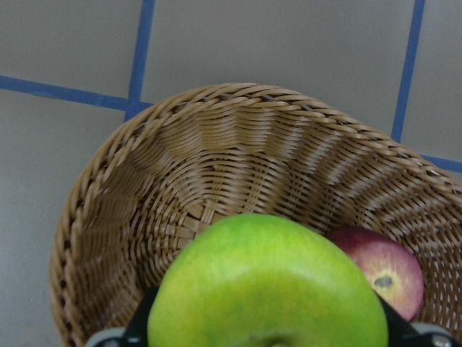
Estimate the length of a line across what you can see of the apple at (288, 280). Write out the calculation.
Physical size ≈ 8.0 cm
Endpoints: (162, 280), (366, 280)
Apparent size = 366 - 162 = 204 px
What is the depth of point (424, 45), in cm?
30.6
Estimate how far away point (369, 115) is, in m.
0.302
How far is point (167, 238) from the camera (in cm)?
26.6
